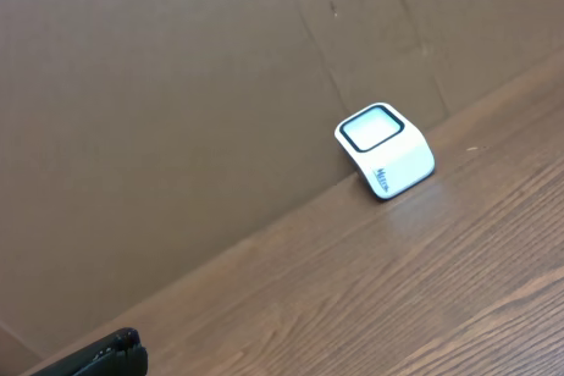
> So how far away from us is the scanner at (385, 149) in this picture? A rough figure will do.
Estimated at 50 centimeters.
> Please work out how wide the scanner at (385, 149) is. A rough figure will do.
9 centimeters or so.
